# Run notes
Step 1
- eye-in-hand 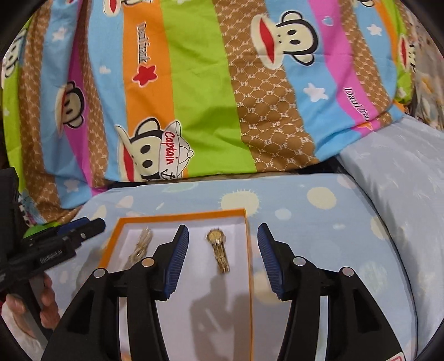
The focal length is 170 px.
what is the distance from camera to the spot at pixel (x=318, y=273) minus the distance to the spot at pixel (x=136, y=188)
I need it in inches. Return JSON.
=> {"value_in": -11.8}
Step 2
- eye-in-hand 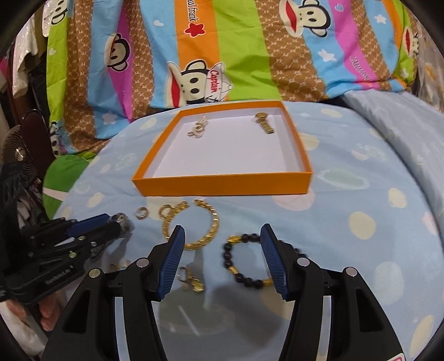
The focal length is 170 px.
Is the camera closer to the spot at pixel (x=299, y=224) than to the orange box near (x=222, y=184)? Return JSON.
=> {"value": true}
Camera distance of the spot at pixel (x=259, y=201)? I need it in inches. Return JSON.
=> {"value_in": 7.0}
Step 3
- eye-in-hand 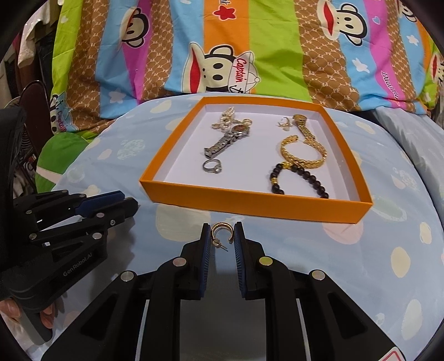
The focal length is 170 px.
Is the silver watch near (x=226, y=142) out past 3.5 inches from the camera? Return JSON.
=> {"value": true}
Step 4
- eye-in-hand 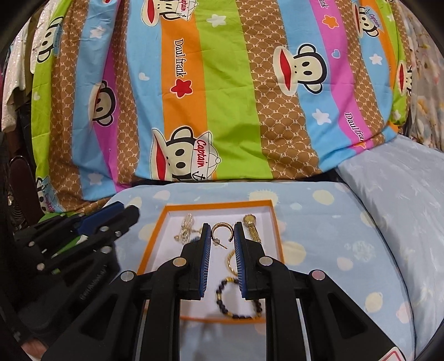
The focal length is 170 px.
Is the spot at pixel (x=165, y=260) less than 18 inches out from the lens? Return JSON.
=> {"value": true}
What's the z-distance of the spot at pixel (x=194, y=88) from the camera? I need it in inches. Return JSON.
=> {"value_in": 18.0}
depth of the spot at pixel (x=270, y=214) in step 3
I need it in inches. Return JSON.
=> {"value_in": 5.4}
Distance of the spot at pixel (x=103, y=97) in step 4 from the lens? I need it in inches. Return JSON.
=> {"value_in": 18.9}
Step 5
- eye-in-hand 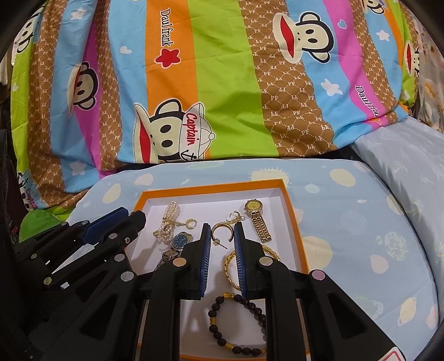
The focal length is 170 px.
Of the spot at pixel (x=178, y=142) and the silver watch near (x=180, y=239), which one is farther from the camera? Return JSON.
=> {"value": "spot at pixel (x=178, y=142)"}
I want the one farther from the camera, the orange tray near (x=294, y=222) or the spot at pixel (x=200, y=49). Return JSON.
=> {"value": "spot at pixel (x=200, y=49)"}
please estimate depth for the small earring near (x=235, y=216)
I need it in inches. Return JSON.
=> {"value_in": 8.7}
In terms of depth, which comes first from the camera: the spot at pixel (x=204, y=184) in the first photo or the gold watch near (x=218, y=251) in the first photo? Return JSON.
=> {"value": "gold watch near (x=218, y=251) in the first photo"}
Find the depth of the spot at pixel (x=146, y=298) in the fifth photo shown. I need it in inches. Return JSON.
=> {"value_in": 2.4}
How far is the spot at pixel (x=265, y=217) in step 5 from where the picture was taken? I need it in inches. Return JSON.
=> {"value_in": 8.3}
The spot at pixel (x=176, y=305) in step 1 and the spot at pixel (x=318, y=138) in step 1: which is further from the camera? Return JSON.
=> {"value": "spot at pixel (x=318, y=138) in step 1"}
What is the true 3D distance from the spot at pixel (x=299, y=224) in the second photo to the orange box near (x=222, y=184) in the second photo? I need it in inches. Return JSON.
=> {"value_in": 3.5}
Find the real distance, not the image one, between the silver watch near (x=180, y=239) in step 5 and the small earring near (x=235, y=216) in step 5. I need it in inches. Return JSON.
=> {"value_in": 3.0}
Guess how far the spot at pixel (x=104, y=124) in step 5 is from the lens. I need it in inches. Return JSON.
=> {"value_in": 17.0}
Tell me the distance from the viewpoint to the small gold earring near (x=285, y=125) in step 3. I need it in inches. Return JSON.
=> {"value_in": 9.4}
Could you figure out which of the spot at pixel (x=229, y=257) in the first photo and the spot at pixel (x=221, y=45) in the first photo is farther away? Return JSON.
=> {"value": "spot at pixel (x=221, y=45) in the first photo"}
